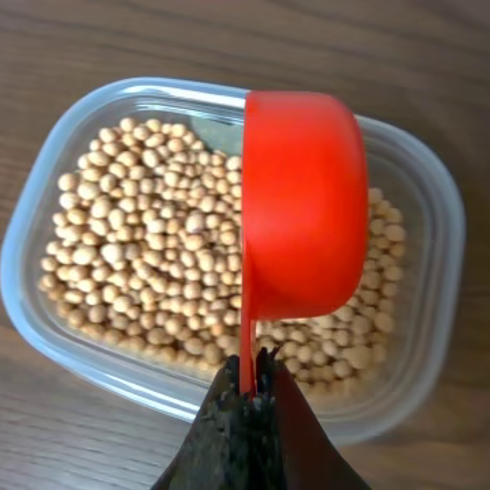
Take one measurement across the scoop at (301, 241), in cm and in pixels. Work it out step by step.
True size ≈ 2.8 cm
Opposite edges: (242, 241), (364, 242)
Apparent size = √((364 - 242)² + (242 - 241)²) = 122 px
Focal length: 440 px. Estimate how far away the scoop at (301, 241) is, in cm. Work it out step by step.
Distance from the camera = focal length × true size / apparent size = 440 × 2.8 / 122 = 10.1 cm
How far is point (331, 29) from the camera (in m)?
0.261
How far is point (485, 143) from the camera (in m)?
0.235
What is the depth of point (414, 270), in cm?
16.4
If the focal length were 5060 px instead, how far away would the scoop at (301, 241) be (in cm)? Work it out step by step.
Distance from the camera = focal length × true size / apparent size = 5060 × 2.8 / 122 = 116.1 cm
